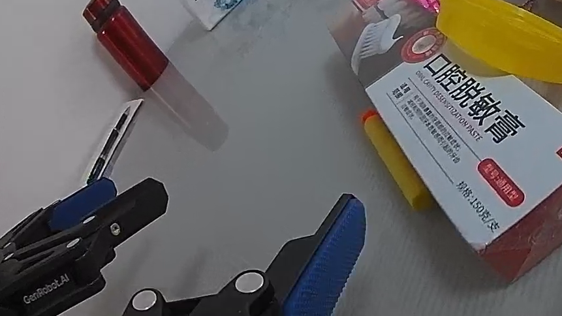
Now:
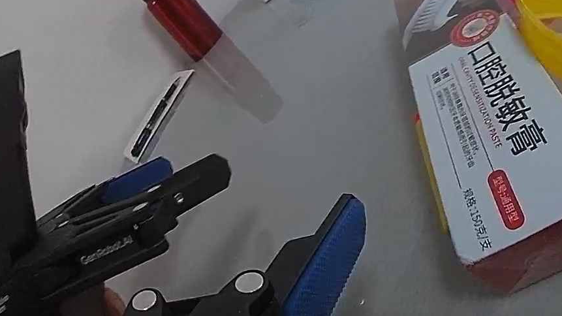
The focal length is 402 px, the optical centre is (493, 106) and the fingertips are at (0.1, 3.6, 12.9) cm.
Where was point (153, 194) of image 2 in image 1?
[90, 224]
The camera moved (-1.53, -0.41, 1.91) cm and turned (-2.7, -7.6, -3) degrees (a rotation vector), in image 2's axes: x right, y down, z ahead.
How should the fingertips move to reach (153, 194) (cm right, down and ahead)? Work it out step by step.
Match in image 1: (90, 224)
Lens distortion: too large to triangulate
Depth by eye ≈ 12.6 cm
Right of the camera ≈ -15.0 cm
Down from the camera ≈ 3.8 cm
Offset = (right, down, depth) - fingertips = (-15.0, 3.8, 12.6) - (0.1, 3.6, 12.9) = (-15.1, 0.2, -0.3) cm
If I closed now, would that point be between the fingertips? no
